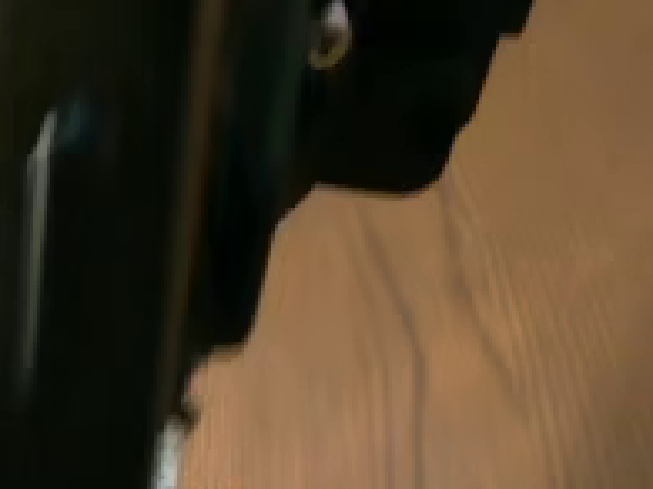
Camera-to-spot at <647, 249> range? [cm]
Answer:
57.2 cm.
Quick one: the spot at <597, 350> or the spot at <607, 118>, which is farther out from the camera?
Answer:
The spot at <607, 118>.
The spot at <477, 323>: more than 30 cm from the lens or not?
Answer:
Yes.
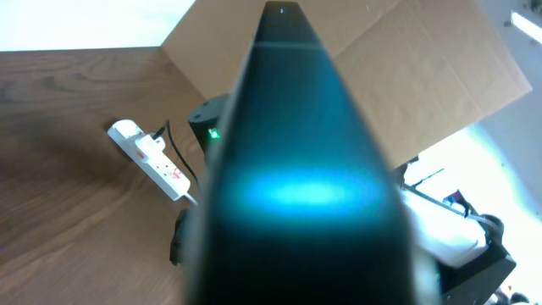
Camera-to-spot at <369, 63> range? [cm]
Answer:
79.4 cm.
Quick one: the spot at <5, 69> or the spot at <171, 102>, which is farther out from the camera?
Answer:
The spot at <171, 102>.
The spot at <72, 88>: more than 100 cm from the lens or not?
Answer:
No.
